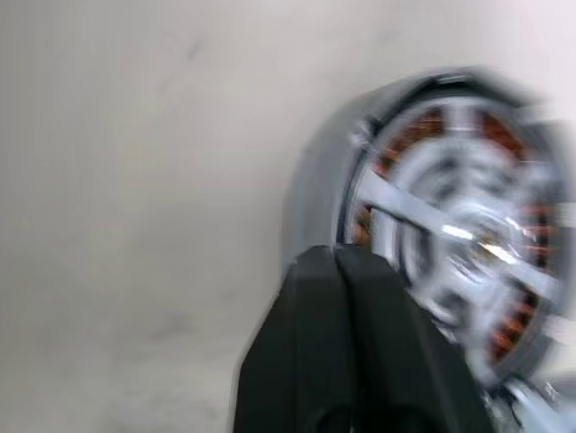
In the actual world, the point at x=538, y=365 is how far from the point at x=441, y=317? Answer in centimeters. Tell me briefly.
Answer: Somewhere around 3.8 cm.
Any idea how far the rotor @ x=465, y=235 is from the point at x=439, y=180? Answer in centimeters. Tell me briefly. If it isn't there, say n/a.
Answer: Straight line: 1.6 cm.
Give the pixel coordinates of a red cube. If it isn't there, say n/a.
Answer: n/a
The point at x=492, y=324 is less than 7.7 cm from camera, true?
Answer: No
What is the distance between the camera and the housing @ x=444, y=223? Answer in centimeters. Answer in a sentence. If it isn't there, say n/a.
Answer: It's roughly 12.5 cm from the lens.
